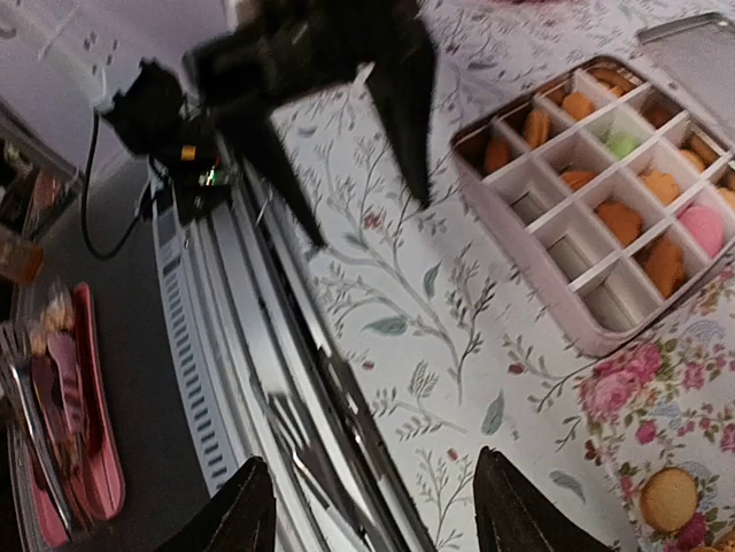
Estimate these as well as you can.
Input: Distance from camera to the spot at x=476, y=39: does it exceed 60cm? Return a boolean.
Output: False
Input: Please estimate how far the spot at x=490, y=120 lies from the spot at x=224, y=426. Report lengths in centimeters. Answer in a sentence.
Output: The distance separating the spot at x=490, y=120 and the spot at x=224, y=426 is roughly 32.0cm.
Input: From this vantage point, how far off is the spot at x=396, y=132, in centimeters? Answer in a sentence.
Output: The spot at x=396, y=132 appears at a camera distance of 18.0cm.
Input: Which is at less depth: the spot at x=67, y=248 or the spot at x=490, y=120? Answer in a sentence.
Output: Out of the spot at x=67, y=248 and the spot at x=490, y=120, closest to the camera is the spot at x=490, y=120.
